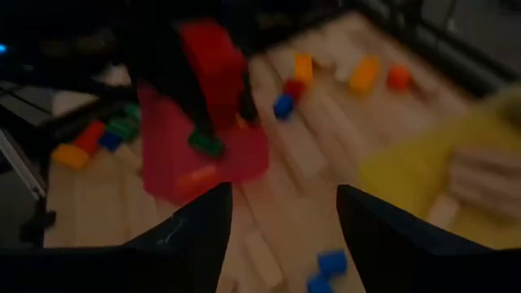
### I need to point straight at the blue brick located at column 334, row 259. How much left/right, how much up/down, in centimeters?
Right: 7.1 cm; down: 16.9 cm.

### Please report the distance between the lens and the blue brick located at column 334, row 259. Report lengths in centimeters.
Around 30.0 cm.

### Report the horizontal and vertical correction that brings the gripper in line with the plain wooden block located at column 263, row 259. Report lengths in centimeters.
Left: 1.0 cm; down: 19.3 cm.

### Estimate how much forward motion is left before the fingertips come level with the plain wooden block located at column 263, row 259. Report lengths in centimeters.
Around 16.6 cm.

